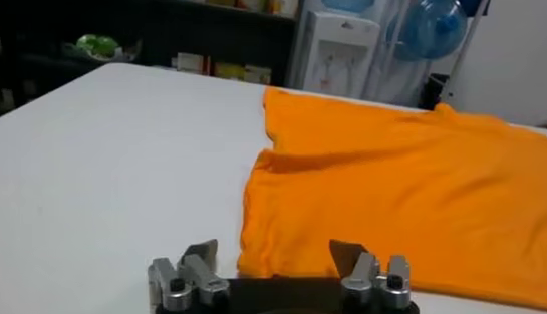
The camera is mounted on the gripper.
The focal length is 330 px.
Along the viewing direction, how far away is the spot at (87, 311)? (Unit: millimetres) Depth: 178 mm.
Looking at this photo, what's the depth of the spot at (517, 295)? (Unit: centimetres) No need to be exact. I'd say 24 cm.
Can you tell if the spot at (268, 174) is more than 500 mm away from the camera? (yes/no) No
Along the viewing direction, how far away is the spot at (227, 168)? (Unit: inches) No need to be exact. I'd say 14 in.
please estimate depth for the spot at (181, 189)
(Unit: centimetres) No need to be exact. About 30 cm from the camera.
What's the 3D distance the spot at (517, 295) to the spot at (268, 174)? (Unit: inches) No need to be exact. Looks like 9 in.
